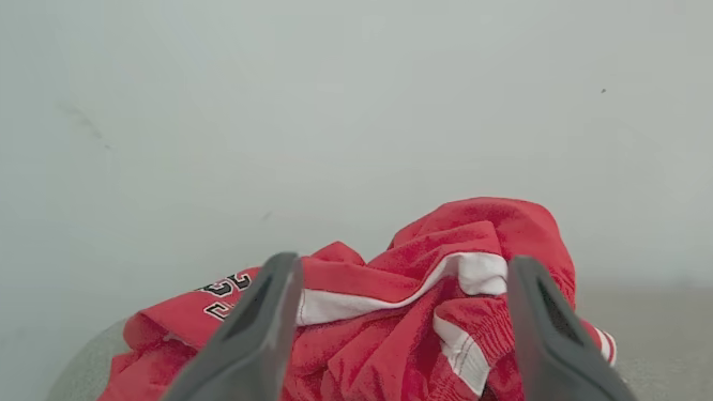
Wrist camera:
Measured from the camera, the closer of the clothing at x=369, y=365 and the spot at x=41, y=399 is the clothing at x=369, y=365.
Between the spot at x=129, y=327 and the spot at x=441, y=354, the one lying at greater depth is the spot at x=129, y=327.
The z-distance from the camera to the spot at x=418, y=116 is 548 mm.
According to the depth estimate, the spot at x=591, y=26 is 563 mm from the camera.
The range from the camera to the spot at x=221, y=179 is 516 mm.
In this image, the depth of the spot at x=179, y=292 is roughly 553 mm.
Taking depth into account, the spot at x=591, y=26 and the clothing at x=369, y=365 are 493 mm apart.
